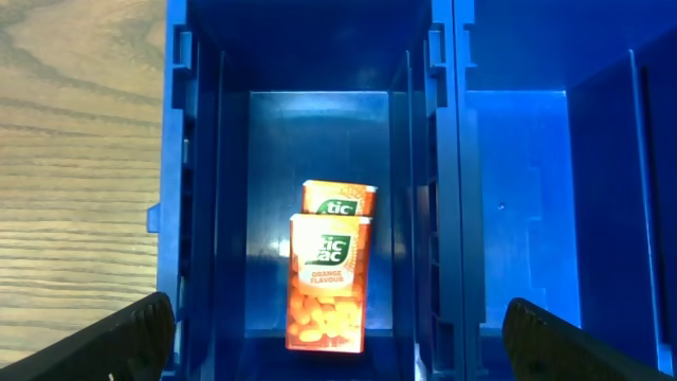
> How far away does the blue tray at (201, 159) sit from the point where this was shot?
approximately 12.9 centimetres
> How far away does the spot at (627, 138) sit from the point where this was shot?
approximately 15.4 centimetres
> How far away does the spot at (235, 91) sit from the point where this was shot?
approximately 16.8 centimetres
